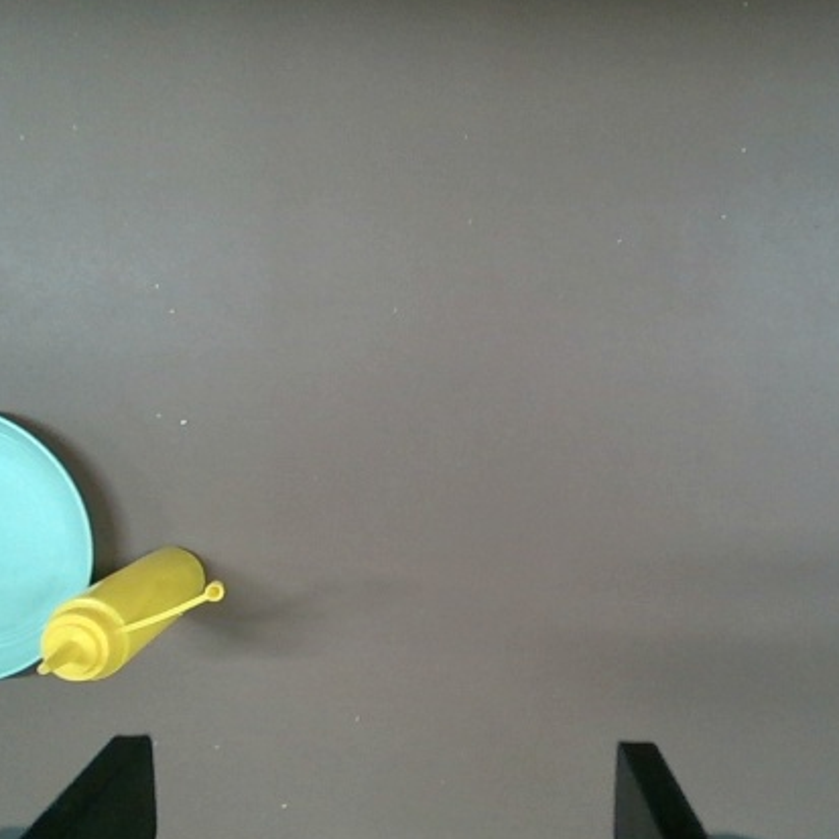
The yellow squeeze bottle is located 31 centimeters from the end effector's fingertips.
